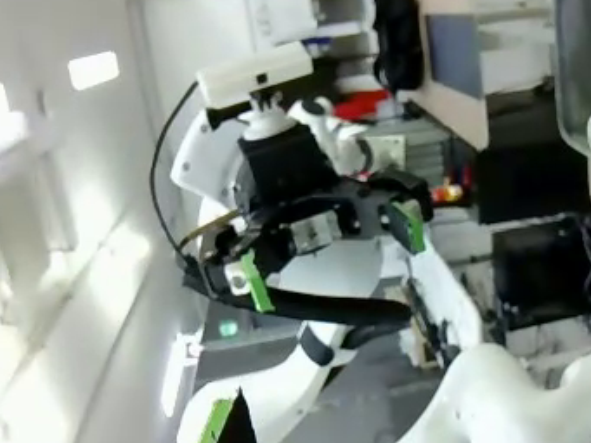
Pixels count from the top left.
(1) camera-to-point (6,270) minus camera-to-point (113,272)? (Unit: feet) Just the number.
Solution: -4.5
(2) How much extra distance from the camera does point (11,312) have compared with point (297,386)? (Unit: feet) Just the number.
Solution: 6.1
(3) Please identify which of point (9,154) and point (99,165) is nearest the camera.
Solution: point (9,154)
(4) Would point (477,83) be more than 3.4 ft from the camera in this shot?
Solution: Yes.
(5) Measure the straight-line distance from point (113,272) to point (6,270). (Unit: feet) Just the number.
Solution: 4.5
